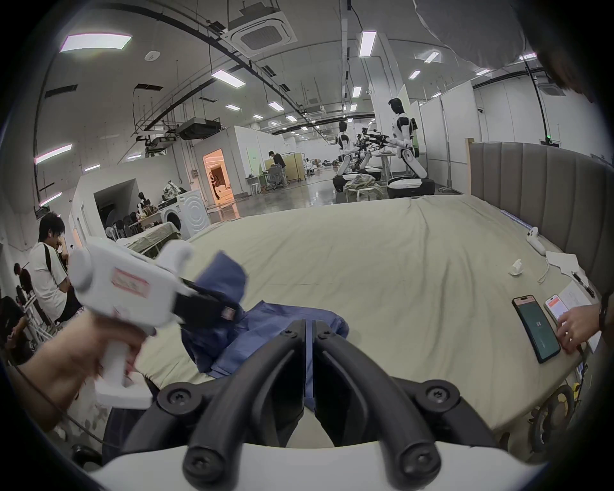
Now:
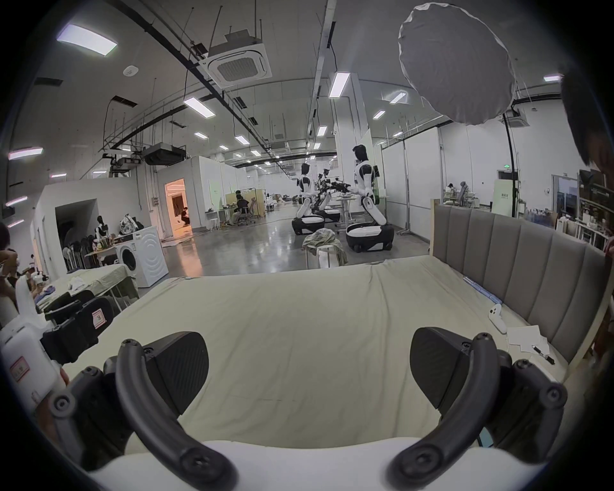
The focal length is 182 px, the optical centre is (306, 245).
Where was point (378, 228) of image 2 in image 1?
[419, 181]
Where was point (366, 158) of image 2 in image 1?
[402, 111]
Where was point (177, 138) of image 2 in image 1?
[209, 112]
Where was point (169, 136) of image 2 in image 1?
[202, 110]
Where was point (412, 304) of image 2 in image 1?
[450, 222]
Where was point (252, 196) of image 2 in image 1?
[292, 160]
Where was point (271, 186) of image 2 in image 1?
[310, 152]
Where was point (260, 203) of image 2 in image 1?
[300, 167]
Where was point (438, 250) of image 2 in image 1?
[475, 189]
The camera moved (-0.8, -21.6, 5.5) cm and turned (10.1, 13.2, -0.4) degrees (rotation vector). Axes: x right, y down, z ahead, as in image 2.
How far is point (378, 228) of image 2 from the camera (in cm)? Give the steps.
Match in image 1: (419, 181)
Lens distortion: too large to triangulate
Depth by eye ≈ 243.3 cm
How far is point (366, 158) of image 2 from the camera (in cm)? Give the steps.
Match in image 1: (402, 111)
Lens distortion: too large to triangulate
Depth by eye ≈ 226.8 cm
